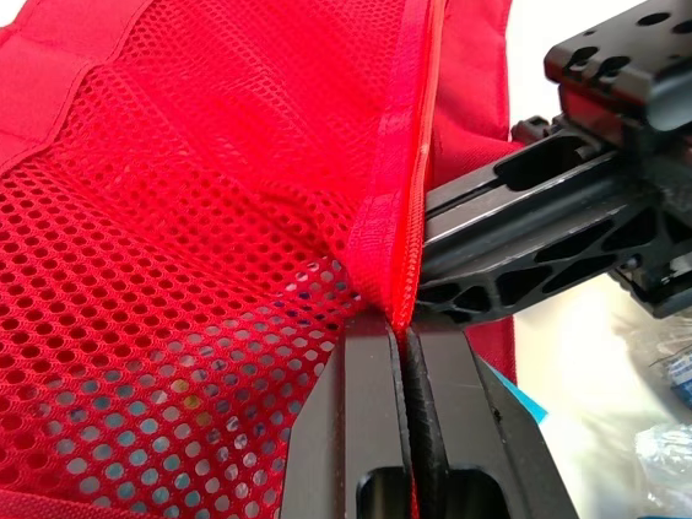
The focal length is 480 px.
Comparing how far point x=421, y=113 and point x=655, y=168 are from the camera, the nearer is point x=655, y=168.
Comparing how far point x=3, y=264 and point x=174, y=499 are from the camera, the nearer is point x=174, y=499.
Comparing how far point x=464, y=378 and point x=265, y=363 are from the camera, the nearer is point x=464, y=378.
As the crow flies, point x=421, y=113 to point x=464, y=378 is 3.1 inches.
The distance between the lens and point x=551, y=210 is 4.1 inches.
Point x=655, y=168 and point x=3, y=264 are 5.6 inches apart.
